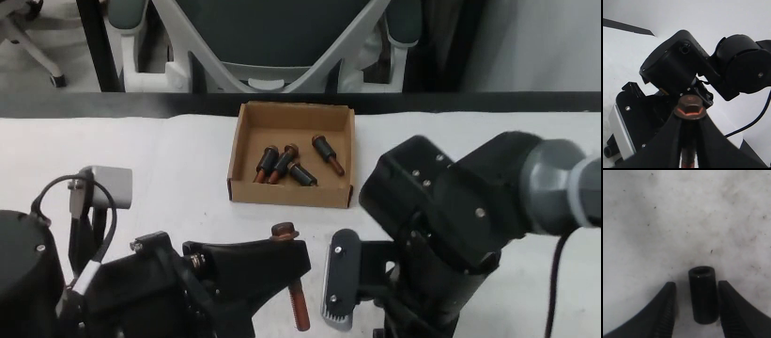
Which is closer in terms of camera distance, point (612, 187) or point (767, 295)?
point (612, 187)

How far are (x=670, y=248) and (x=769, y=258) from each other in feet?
0.232

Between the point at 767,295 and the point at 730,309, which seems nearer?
the point at 730,309

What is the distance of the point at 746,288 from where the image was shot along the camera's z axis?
12.5 centimetres

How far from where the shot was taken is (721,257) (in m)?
0.119

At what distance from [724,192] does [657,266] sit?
66mm

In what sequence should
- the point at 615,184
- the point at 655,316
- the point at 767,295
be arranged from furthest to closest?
the point at 767,295
the point at 615,184
the point at 655,316

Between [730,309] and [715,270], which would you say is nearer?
[730,309]

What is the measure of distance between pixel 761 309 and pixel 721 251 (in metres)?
0.056

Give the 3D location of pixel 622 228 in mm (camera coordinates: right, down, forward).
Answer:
(-41, -16, 111)

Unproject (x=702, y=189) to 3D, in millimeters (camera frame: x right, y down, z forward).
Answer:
(10, -41, 107)

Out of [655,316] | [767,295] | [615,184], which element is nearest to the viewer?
[655,316]

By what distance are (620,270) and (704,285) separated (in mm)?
57

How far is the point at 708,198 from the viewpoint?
4.28 inches

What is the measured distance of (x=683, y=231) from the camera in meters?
0.113

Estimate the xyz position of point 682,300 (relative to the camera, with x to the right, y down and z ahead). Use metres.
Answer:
(-0.003, 0.034, 0.126)

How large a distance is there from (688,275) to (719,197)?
5.4 cm

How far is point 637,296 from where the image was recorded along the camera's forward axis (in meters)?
0.123

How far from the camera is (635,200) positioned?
0.108 meters

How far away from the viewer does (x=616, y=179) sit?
0.104m

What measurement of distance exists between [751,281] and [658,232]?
0.075 m

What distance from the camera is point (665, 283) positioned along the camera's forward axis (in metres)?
0.122

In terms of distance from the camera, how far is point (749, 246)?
0.386ft
